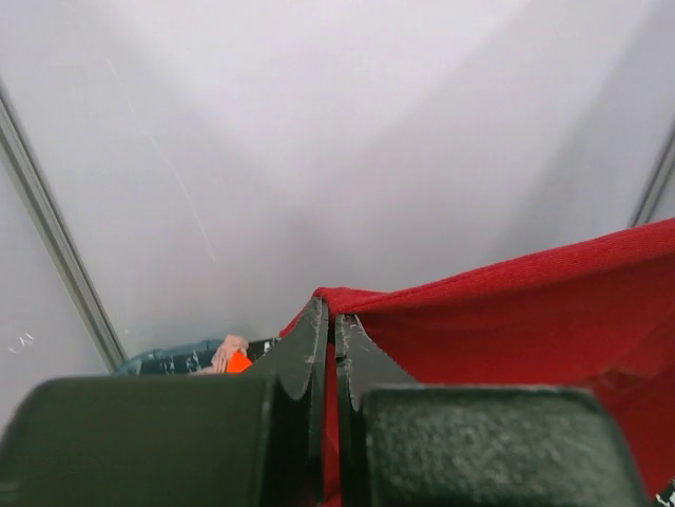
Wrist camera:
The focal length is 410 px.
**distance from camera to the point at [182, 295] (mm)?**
Its depth is about 813 mm.

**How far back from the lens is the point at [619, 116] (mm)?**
Around 807 mm.

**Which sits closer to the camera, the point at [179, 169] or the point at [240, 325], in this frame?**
The point at [179, 169], it seems.

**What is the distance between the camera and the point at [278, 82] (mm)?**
Its depth is about 634 mm.

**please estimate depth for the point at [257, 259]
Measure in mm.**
The point at [257, 259] sits about 804 mm away.

